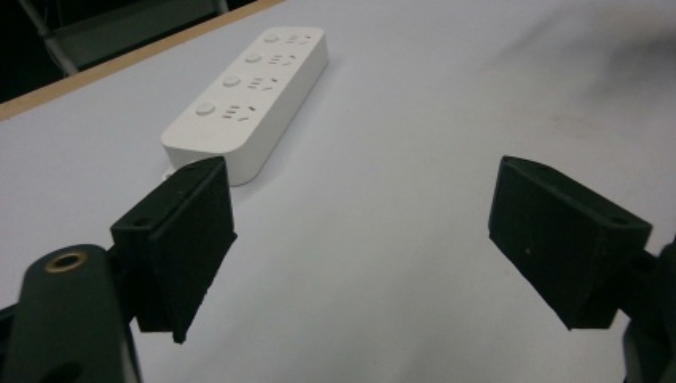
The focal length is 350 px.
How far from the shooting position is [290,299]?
183mm

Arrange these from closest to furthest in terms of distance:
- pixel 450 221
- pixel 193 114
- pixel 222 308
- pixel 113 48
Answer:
pixel 222 308 → pixel 450 221 → pixel 193 114 → pixel 113 48

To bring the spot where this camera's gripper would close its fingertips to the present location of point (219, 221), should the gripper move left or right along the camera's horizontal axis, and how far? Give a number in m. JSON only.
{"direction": "left", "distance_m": 0.037}

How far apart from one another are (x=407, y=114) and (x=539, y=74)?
0.13 m

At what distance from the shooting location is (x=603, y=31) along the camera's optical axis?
35.8 centimetres

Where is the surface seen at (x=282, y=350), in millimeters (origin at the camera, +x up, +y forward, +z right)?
(-76, 165, -26)

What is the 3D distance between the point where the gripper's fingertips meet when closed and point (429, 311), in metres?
0.10

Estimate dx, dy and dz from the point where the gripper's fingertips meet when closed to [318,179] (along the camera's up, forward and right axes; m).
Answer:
(0.004, 0.138, -0.019)

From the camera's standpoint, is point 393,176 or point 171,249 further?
point 393,176

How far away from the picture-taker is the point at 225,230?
0.327ft

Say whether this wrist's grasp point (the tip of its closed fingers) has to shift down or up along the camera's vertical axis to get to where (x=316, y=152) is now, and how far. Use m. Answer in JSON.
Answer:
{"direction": "up", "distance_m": 0.026}

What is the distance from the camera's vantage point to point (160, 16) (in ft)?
5.38

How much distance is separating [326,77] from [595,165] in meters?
0.24

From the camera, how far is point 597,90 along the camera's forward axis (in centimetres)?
28.8

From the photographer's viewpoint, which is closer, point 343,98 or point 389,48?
point 343,98

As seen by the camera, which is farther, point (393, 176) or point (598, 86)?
point (598, 86)

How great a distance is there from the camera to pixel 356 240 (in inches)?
8.10

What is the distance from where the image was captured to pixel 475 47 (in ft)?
1.18

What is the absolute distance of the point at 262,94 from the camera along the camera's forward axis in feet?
0.89

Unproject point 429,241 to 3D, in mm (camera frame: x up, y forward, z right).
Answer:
(-29, 200, 53)

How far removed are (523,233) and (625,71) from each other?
317mm

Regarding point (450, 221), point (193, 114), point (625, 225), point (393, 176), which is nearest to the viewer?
point (625, 225)

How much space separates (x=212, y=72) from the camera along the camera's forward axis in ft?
1.23

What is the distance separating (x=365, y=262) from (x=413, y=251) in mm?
28

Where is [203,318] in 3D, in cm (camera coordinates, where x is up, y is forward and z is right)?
(-6.6, 18.0, -7.1)

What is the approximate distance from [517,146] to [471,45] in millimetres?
169

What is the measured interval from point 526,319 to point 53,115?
43.9 cm
